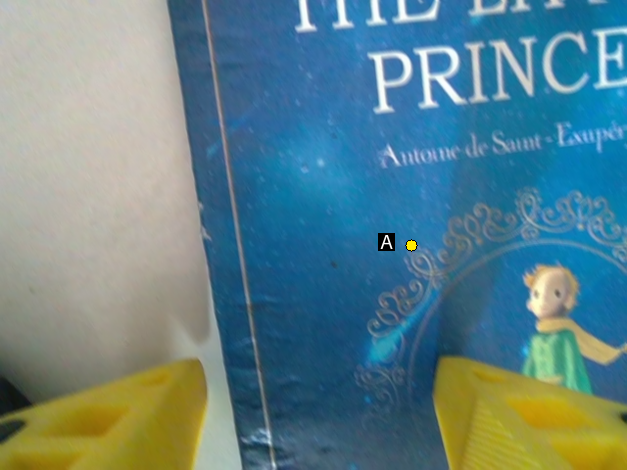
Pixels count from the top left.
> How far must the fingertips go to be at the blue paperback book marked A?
3.9 centimetres
